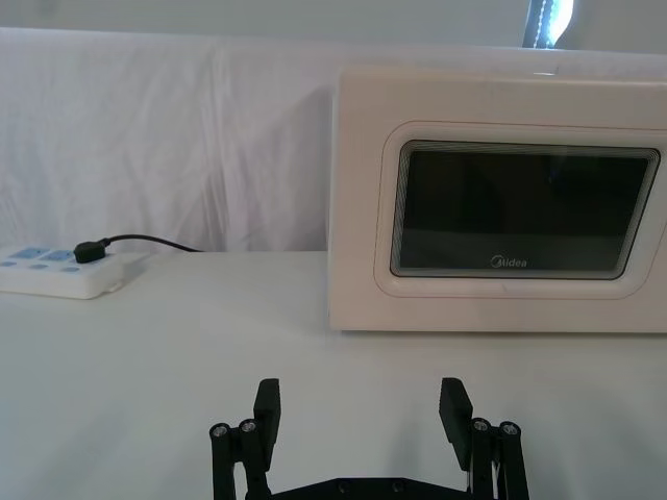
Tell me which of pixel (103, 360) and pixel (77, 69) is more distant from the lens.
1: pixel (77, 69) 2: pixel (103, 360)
1: pixel (77, 69)
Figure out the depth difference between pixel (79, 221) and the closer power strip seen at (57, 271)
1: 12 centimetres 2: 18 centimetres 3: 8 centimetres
2: 18 centimetres
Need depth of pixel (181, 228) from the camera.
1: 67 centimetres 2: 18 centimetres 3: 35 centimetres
1: 67 centimetres
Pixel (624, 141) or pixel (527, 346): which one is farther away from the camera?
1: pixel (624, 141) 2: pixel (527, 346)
2: pixel (527, 346)
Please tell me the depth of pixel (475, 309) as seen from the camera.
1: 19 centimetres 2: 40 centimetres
2: 40 centimetres
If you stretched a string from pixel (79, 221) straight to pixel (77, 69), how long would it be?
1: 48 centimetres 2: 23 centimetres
2: 23 centimetres
